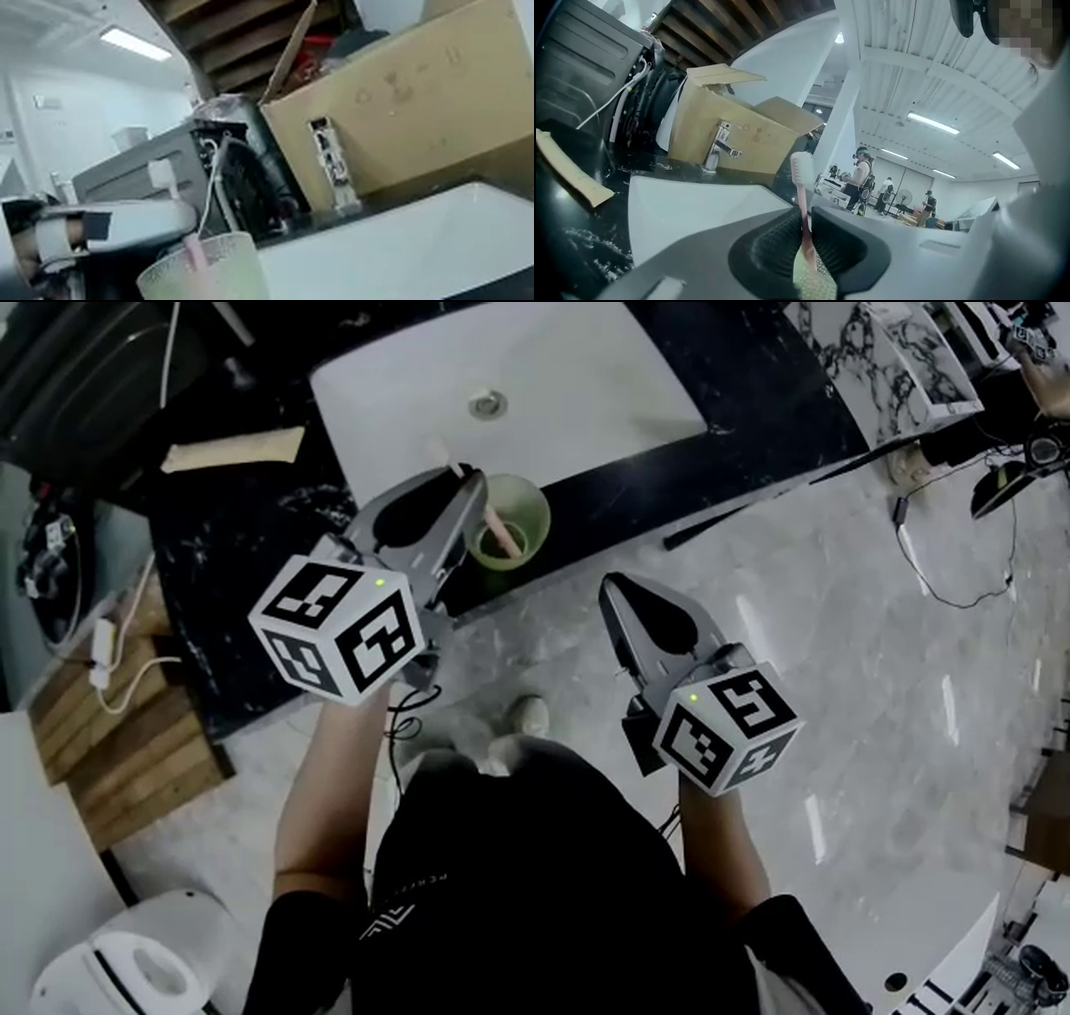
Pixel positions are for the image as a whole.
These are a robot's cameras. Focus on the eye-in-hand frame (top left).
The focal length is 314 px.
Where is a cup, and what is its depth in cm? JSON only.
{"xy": [209, 296], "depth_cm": 15.8}
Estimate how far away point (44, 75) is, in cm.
236.8
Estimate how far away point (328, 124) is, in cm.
53.7
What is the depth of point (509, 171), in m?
0.388
